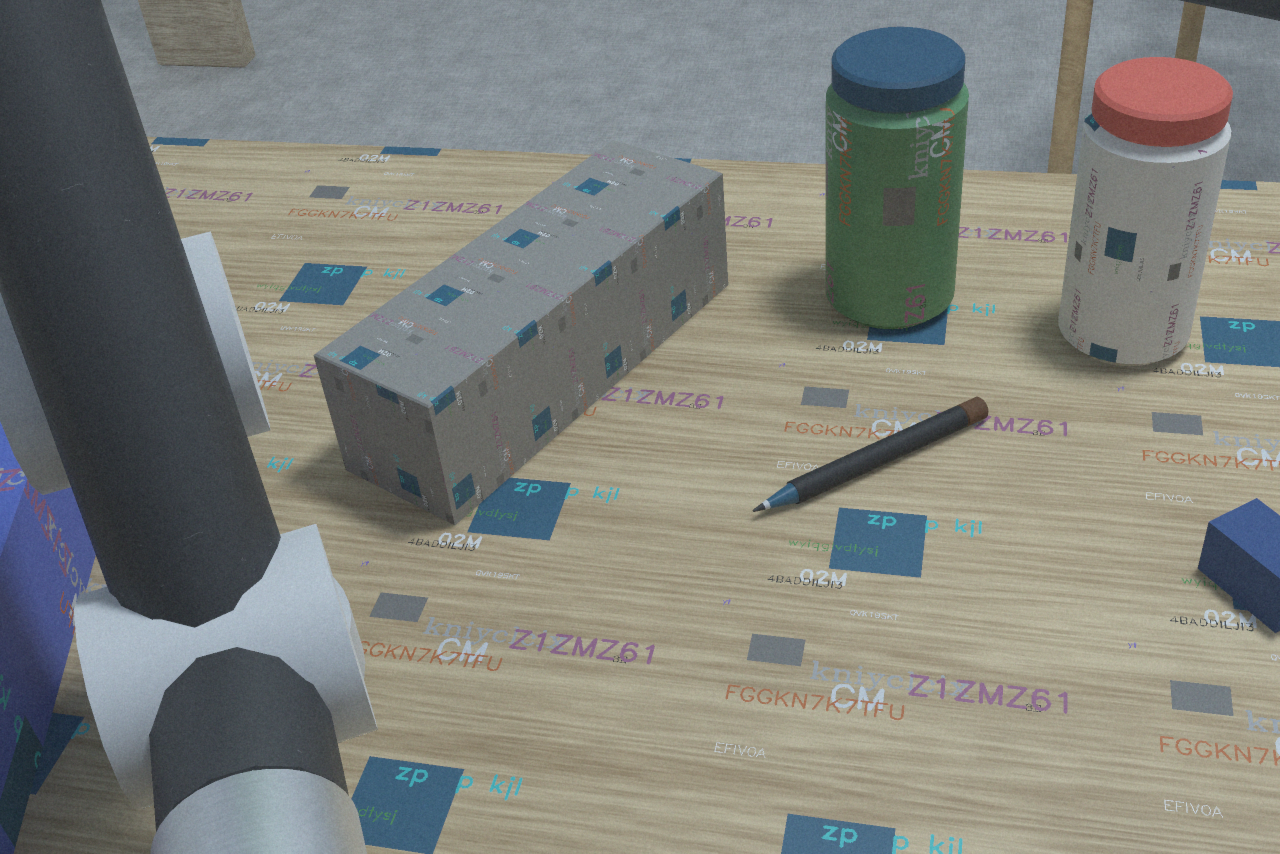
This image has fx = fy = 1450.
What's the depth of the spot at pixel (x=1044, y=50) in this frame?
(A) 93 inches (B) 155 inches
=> (A)
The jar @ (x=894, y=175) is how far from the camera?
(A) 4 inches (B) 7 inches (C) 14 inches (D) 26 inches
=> (D)
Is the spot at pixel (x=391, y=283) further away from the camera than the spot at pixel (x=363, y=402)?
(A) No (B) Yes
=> (B)
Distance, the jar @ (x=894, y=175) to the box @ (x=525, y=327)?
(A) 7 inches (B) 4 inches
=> (A)
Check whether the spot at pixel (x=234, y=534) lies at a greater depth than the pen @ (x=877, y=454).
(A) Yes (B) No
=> (B)
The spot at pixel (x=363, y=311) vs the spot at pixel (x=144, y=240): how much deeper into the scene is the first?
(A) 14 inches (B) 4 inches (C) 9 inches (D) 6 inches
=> (A)
